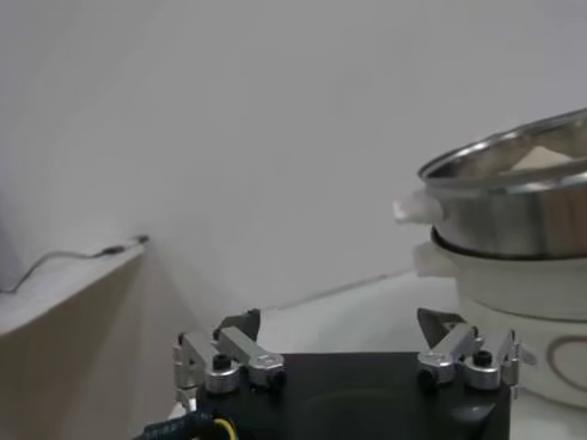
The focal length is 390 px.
Q: Which is the far one, the spot at pixel x=185, y=295 or the steamer at pixel x=567, y=203?
A: the spot at pixel x=185, y=295
Q: How far is the spot at pixel x=358, y=197 from where the picture was taken in cm? Roughly is fine.
A: 73 cm
Q: Quick one: depth of the spot at pixel x=178, y=325 in cm? Roughly is fine.
A: 82 cm
Q: Guess how far the spot at pixel x=91, y=146 is from the lens. Report lengths in cm. Roughly is fine.
A: 76 cm
Q: please estimate depth for the spot at pixel x=242, y=127
Report lengths in cm. Roughly is fine.
A: 72 cm
Q: For this image, determine the depth of the spot at pixel x=115, y=274. Report lengths in cm. Roughly is fine.
A: 81 cm
